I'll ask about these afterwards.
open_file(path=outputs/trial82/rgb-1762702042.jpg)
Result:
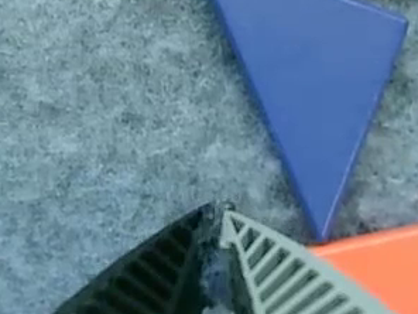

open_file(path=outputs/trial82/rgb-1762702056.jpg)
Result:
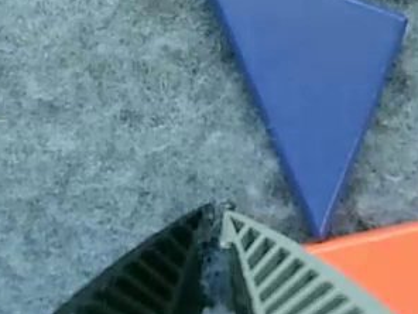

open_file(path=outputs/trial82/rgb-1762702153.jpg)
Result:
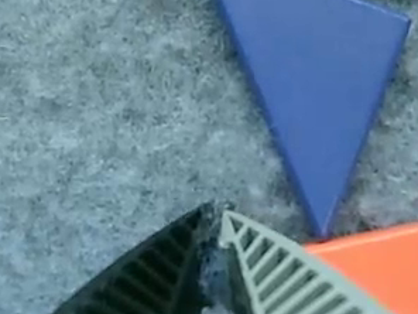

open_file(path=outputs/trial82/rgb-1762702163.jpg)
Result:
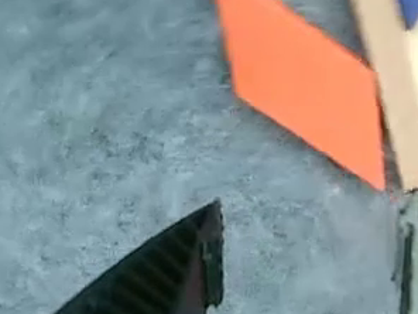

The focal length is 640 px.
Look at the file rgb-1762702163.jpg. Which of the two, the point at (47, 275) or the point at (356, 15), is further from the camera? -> The point at (47, 275).
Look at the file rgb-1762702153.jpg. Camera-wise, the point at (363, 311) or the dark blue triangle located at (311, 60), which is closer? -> The point at (363, 311).
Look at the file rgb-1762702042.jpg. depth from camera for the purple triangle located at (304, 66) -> About 0.125 m.
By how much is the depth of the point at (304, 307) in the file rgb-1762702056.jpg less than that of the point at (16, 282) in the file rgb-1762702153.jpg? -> 0.046 m.
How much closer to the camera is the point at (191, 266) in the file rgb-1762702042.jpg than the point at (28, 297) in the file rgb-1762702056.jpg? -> 0.028 m.
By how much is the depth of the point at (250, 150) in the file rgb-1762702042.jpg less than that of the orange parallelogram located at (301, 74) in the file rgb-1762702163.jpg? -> 0.024 m.
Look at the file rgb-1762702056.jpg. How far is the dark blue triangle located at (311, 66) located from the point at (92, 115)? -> About 0.049 m.
